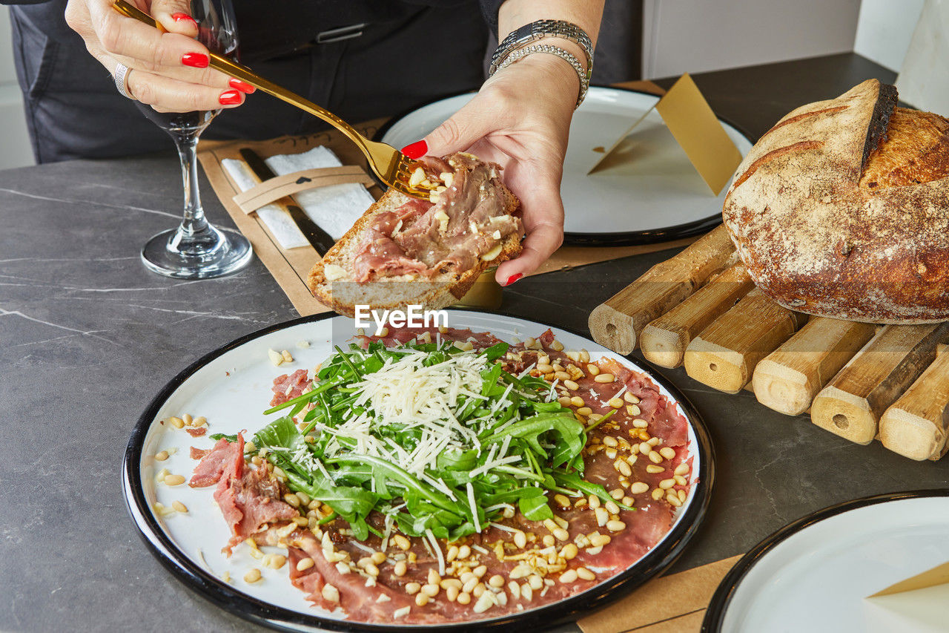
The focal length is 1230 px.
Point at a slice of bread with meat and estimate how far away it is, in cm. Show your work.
Pixel: (411, 283)
Edges: (314, 294), (519, 208)
Size in pixels = √((519 − 314)² + (294 − 208)²) = 222 px
Actual size ≈ 12.0 cm
Distance = focal length × actual size / size in pixels = 1230 × 12.0 / 222 = 66.5 cm
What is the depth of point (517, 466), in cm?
60.1
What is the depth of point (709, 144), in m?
0.857
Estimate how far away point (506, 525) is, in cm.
58.8
